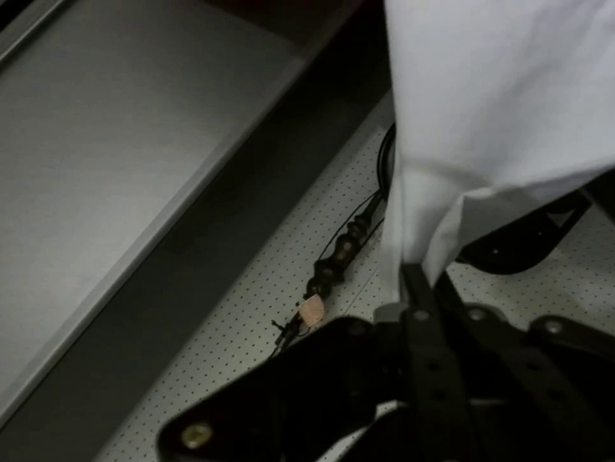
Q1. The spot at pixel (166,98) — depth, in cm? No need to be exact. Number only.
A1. 77

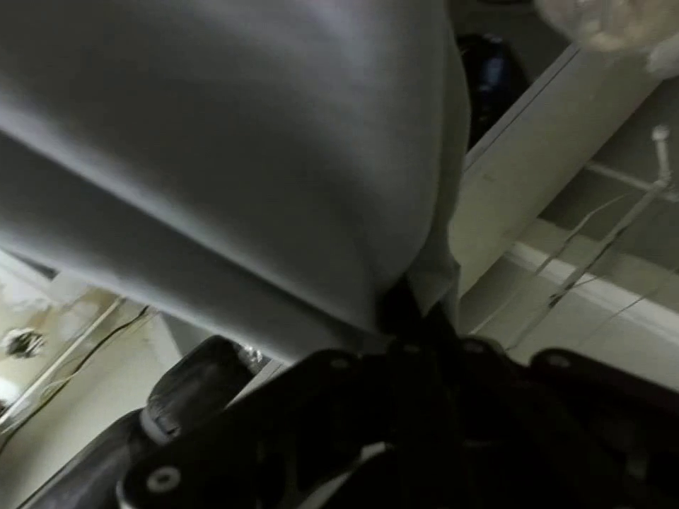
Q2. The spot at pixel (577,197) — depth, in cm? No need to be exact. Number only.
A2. 156

